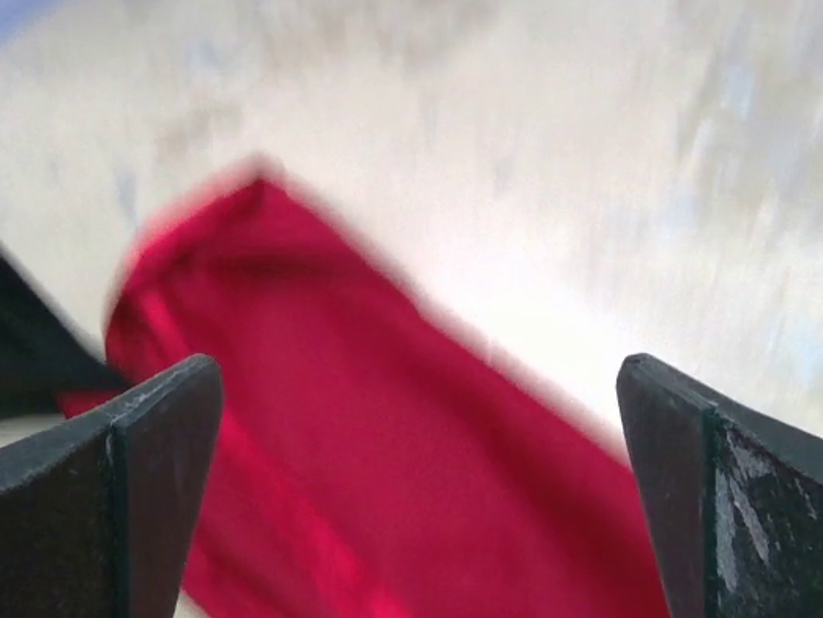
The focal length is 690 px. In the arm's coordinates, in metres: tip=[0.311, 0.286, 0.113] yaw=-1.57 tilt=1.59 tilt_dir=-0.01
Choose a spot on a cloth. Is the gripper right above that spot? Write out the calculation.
Cloth: pixel (420, 535)
Spot straight below the gripper: (500, 517)
Gap right in the image ≈ -0.026 m
Gap up in the image ≈ -0.002 m
Image right, in the arm's axes = (cos(yaw), sin(yaw)) = (cos(-1.57), sin(-1.57)) = (0.001, -1.000)
Image up, in the arm's axes = (-sin(yaw), cos(yaw)) = (1.000, 0.001)
Move = gap right * image right + gap up * image up = -0.026 * (0.001, -1.000) + (-0.002) * (1.000, 0.001) = (-0.002, 0.026) m
New position = tip + move = (0.311, 0.286) + (-0.002, 0.026) = (0.309, 0.312) m
Distance to move = sqrt((-0.002)^2 + 0.026^2) = 0.026 m
Lined up (within 0.02 m)? 0.026 >= 0.02, so no
